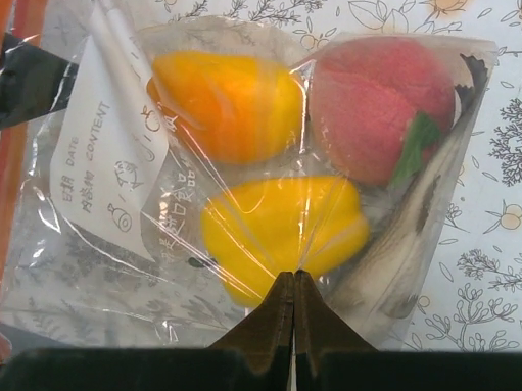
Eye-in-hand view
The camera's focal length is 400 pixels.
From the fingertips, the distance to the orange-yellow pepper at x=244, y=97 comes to 117 millimetres.
